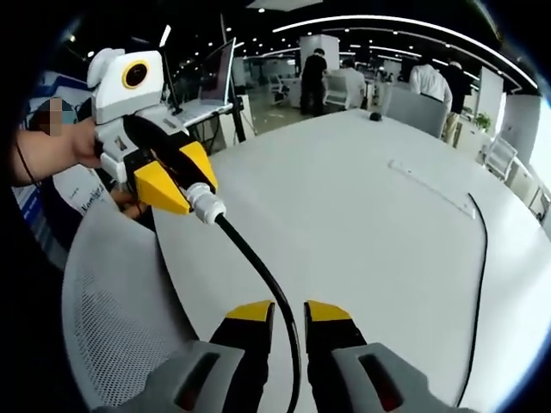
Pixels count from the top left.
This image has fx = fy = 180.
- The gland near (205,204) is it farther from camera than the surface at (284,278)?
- no
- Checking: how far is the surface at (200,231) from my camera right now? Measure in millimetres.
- The distance from the camera to the surface at (200,231) is 318 millimetres.
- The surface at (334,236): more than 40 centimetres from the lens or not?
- no
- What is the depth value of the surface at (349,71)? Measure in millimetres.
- Seen from the camera, the surface at (349,71) lies at a depth of 1863 millimetres.
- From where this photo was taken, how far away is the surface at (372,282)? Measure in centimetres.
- The camera is separated from the surface at (372,282) by 22.1 centimetres.
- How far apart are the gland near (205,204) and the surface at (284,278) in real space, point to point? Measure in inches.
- Measured in 3D, the distance from the gland near (205,204) to the surface at (284,278) is 6.8 inches.
